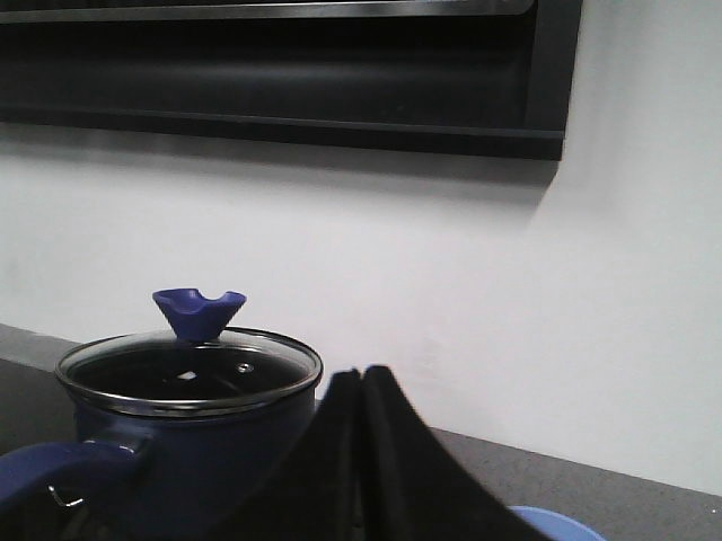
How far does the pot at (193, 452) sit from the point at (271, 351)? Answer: 108 mm
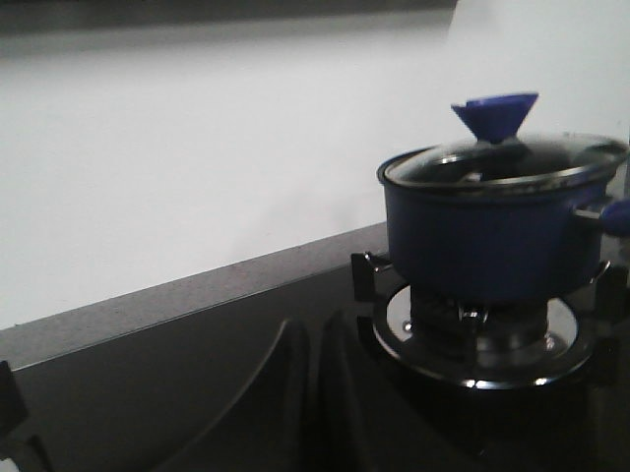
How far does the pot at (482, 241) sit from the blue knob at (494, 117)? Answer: 92 mm
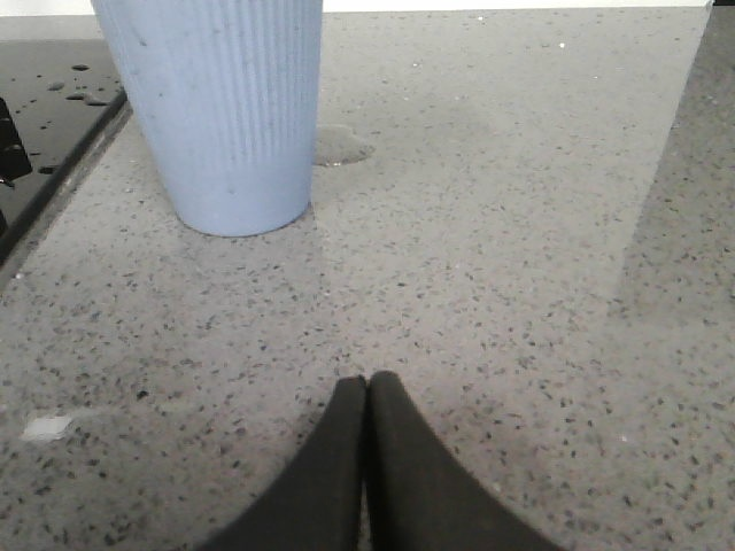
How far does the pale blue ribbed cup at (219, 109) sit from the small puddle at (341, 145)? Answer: 114 mm
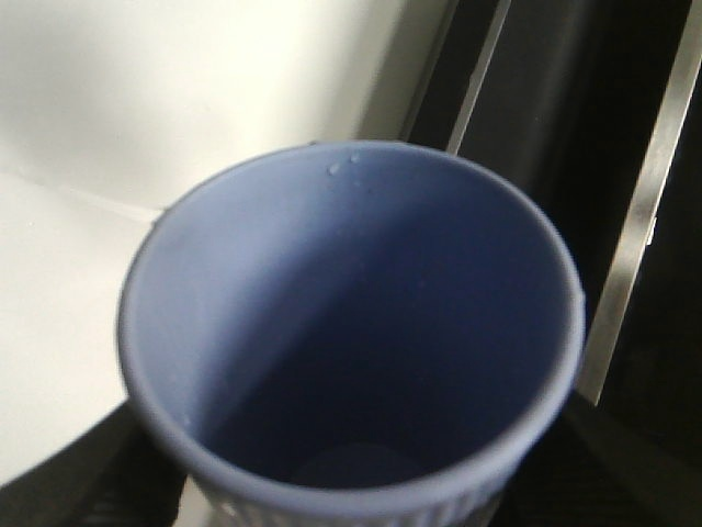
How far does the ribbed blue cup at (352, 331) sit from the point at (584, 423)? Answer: 67 mm
